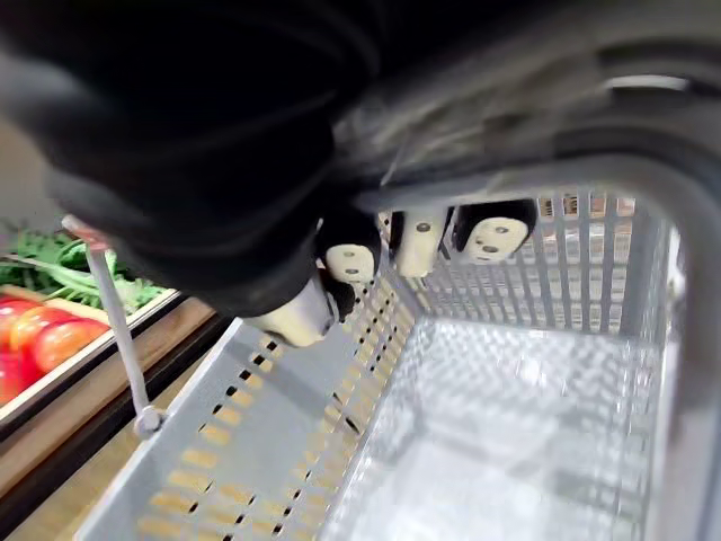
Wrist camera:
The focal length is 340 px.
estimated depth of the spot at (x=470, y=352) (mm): 328
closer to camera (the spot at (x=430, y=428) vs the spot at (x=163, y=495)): spot at (x=163, y=495)
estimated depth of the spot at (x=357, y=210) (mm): 81
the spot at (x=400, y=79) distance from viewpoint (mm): 60
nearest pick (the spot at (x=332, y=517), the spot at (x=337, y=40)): spot at (x=337, y=40)
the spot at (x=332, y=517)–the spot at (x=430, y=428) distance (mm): 107
